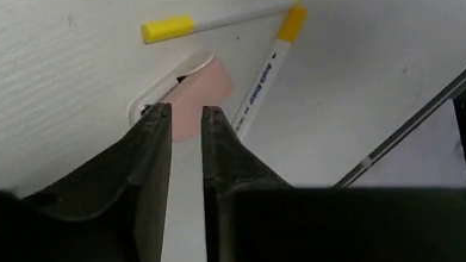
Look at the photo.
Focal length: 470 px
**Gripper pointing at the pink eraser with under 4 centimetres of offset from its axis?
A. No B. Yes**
A

